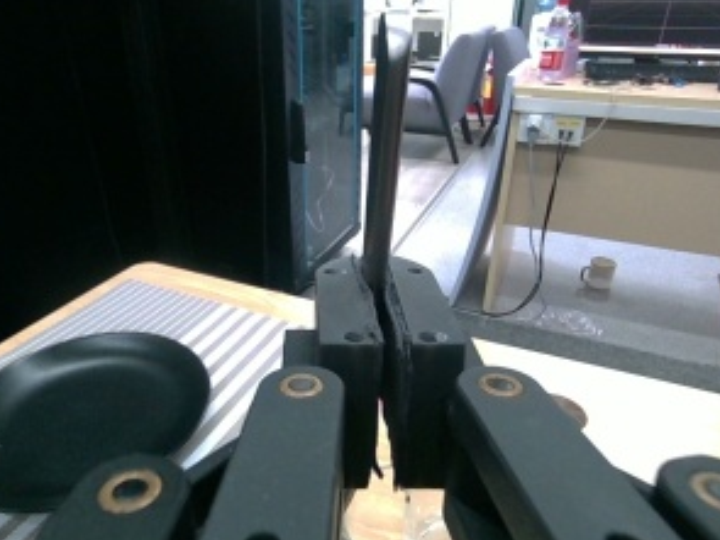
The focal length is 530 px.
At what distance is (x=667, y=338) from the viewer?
173.5 centimetres

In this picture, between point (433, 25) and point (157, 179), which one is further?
point (433, 25)

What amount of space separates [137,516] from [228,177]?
5.192ft

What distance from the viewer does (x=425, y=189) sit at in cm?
296.9

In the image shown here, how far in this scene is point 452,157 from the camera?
11.149 feet

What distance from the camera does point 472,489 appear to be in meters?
0.074

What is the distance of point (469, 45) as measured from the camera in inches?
125.65

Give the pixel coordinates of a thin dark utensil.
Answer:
[384,133]

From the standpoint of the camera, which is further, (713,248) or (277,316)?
(713,248)

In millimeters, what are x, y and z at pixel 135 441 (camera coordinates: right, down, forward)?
(-184, 140, 421)

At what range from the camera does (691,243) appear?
5.019 ft

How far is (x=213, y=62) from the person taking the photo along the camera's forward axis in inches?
55.31

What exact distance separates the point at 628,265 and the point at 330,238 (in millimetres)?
1195

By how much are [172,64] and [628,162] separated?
128.6 cm

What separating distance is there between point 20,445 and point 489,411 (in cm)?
46.9

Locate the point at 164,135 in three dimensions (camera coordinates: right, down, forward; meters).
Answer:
(-0.573, -0.394, 1.516)

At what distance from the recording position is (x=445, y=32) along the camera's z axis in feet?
15.337

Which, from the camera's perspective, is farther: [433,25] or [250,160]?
[433,25]
